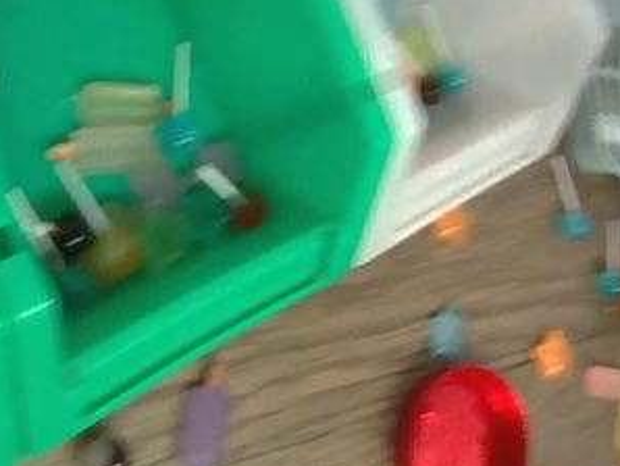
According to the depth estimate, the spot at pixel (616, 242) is 42.2 centimeters from the camera.
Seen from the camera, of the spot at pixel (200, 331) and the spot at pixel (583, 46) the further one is the spot at pixel (583, 46).
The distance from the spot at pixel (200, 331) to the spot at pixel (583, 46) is 18.3 centimeters.
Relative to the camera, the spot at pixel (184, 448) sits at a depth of 28.3 centimeters.
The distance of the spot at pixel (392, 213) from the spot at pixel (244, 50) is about 7.4 centimeters.
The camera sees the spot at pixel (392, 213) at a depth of 28.0 centimeters.
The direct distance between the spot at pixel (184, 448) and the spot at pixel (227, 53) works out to 13.4 centimeters.
